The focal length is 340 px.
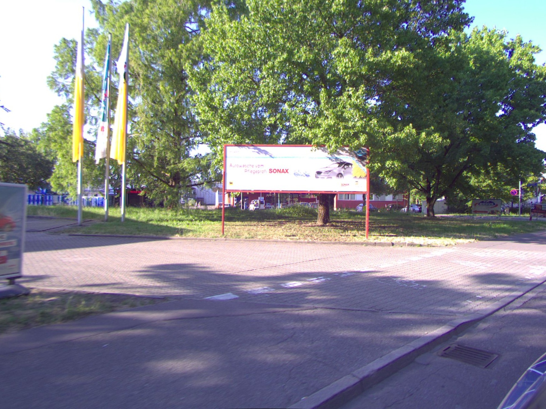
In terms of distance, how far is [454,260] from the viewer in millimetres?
8665

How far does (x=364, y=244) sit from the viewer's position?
36.0 ft

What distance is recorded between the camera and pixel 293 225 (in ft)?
49.0

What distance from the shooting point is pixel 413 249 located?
33.3ft

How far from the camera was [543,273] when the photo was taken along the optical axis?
7.61 m

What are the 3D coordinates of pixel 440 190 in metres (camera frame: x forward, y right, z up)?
(22.82, 11.16, 0.91)

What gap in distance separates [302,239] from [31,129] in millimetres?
15371

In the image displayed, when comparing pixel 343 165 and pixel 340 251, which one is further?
pixel 343 165

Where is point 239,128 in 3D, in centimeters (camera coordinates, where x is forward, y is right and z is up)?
(1266, -126, 275)

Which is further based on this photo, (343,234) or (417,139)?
(343,234)

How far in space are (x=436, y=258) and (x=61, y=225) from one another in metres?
14.0

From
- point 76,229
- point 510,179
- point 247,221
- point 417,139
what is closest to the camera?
point 417,139

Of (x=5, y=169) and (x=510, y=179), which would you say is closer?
(x=5, y=169)

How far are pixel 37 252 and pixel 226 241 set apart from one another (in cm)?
511

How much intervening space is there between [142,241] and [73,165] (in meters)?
8.69

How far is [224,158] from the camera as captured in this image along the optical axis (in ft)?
39.5

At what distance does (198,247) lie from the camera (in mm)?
9548

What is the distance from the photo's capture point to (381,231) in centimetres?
1368

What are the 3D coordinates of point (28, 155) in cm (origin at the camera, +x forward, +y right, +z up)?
(2948, -2162, 419)

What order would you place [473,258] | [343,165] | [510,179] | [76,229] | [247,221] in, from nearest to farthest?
[473,258], [343,165], [76,229], [247,221], [510,179]

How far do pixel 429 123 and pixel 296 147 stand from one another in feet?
20.4

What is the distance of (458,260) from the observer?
871 centimetres

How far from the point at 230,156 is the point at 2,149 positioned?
87.9ft
